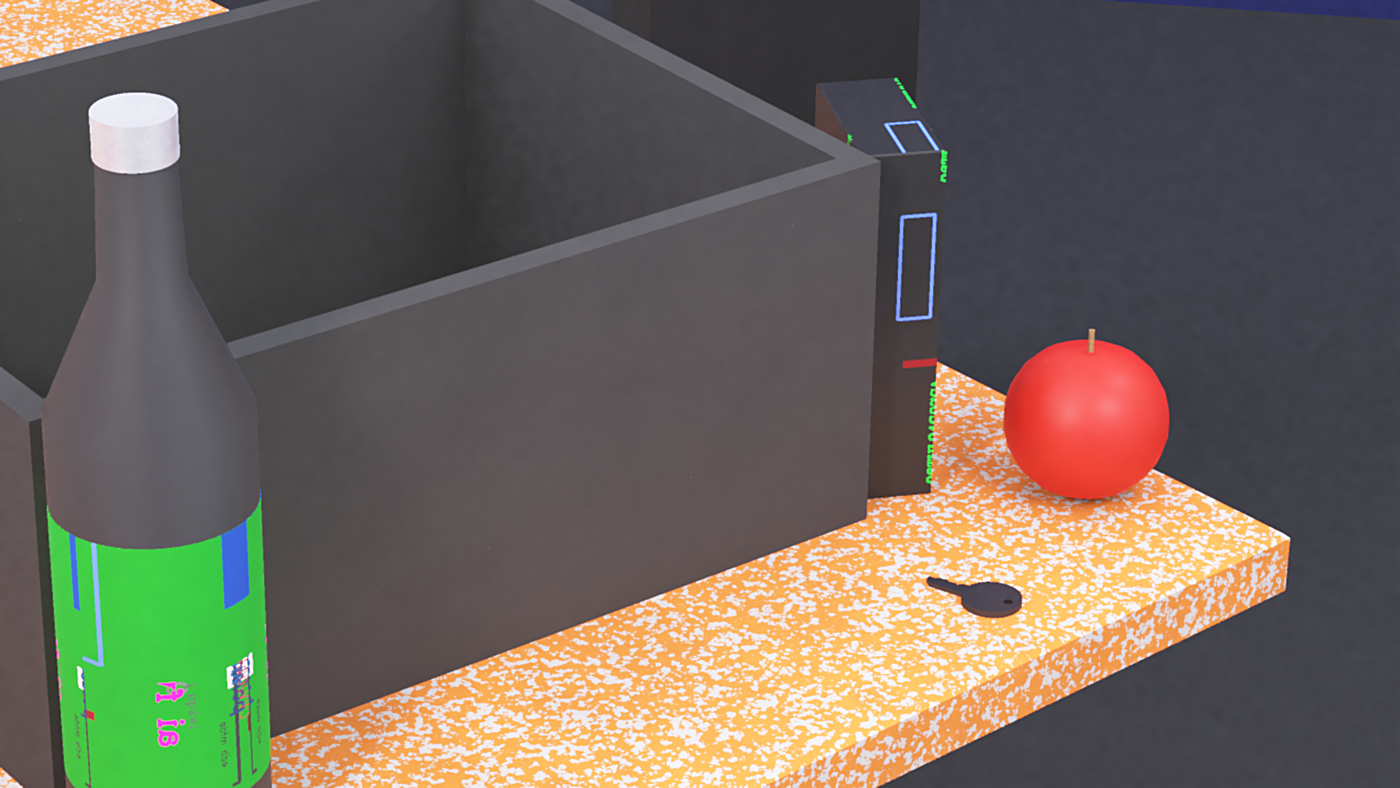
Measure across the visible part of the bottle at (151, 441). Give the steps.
Physical span ≈ 7.5 cm
Endpoints: (43, 447), (257, 437)
Span in the image = √((257 - 43)² + (447 - 437)²) = 214 px
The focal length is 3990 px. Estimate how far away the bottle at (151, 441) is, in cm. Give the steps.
Distance from the camera = focal length × physical span / span in the image = 3990 × 7.5 / 214 = 139.8 cm
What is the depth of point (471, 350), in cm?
155.7
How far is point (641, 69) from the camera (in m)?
1.76
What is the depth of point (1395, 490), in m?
3.35
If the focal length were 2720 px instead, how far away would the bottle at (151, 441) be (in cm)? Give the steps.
Distance from the camera = focal length × physical span / span in the image = 2720 × 7.5 / 214 = 95.3 cm
